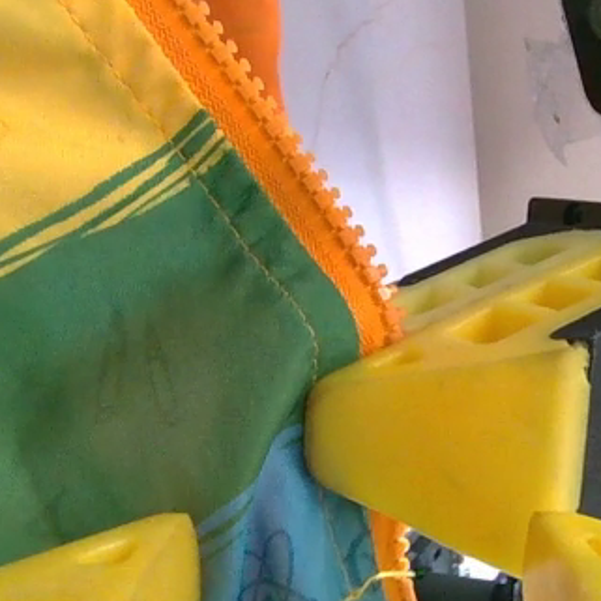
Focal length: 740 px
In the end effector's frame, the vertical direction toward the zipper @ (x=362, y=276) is up.
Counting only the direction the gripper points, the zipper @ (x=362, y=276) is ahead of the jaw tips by 0.034m.
